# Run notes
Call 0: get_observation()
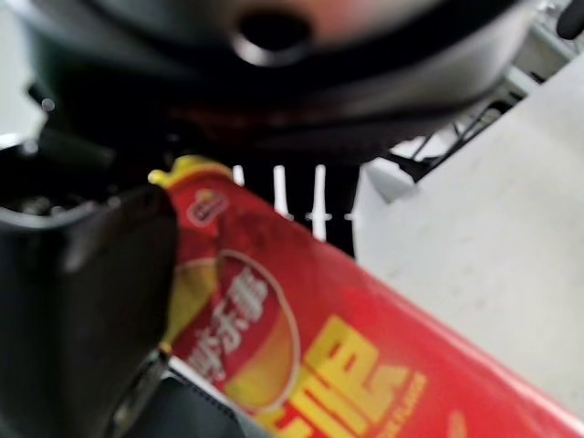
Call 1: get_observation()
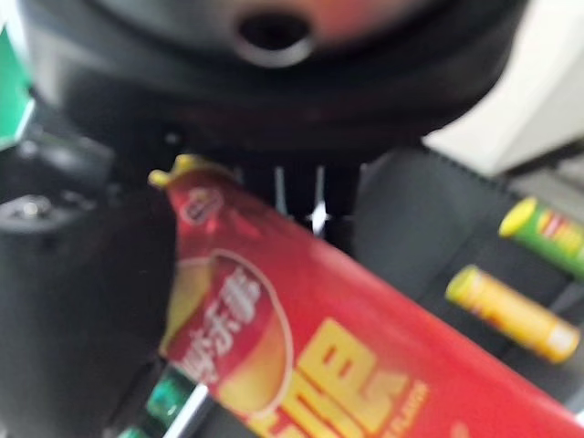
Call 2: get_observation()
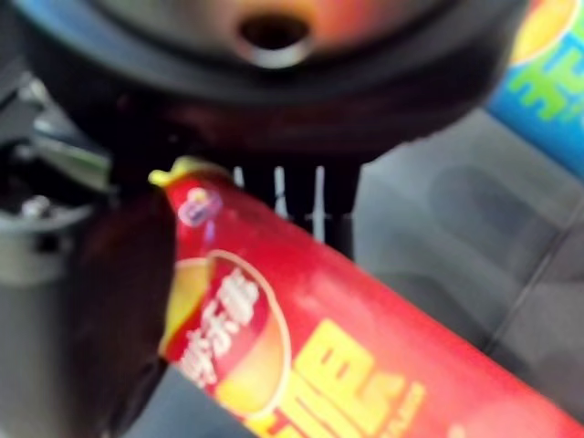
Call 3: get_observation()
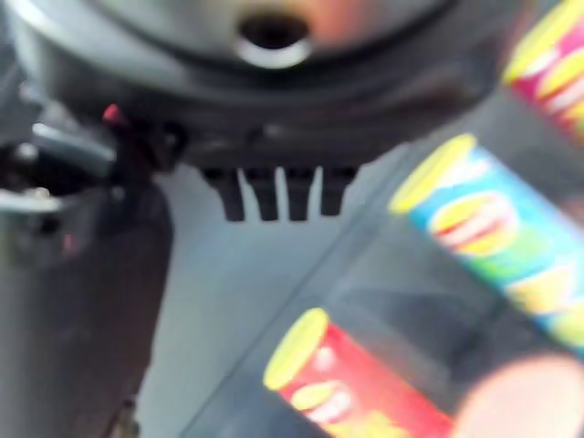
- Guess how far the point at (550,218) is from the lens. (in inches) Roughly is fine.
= 8
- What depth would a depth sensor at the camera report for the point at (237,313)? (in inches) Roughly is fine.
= 15
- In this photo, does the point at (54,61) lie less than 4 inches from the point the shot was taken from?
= yes
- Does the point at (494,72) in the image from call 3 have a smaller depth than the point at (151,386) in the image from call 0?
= yes
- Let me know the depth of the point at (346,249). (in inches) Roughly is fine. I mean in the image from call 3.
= 14
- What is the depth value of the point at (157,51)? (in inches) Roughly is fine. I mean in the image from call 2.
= 2
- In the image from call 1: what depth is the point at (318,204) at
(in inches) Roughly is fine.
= 4
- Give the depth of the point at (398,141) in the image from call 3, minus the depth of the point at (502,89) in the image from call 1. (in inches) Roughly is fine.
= -25
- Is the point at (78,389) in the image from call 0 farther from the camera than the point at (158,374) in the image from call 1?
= no
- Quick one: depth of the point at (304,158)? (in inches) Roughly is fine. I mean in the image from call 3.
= 3
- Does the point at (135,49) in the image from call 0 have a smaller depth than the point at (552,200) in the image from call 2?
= yes
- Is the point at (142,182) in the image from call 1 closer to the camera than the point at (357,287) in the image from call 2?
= yes
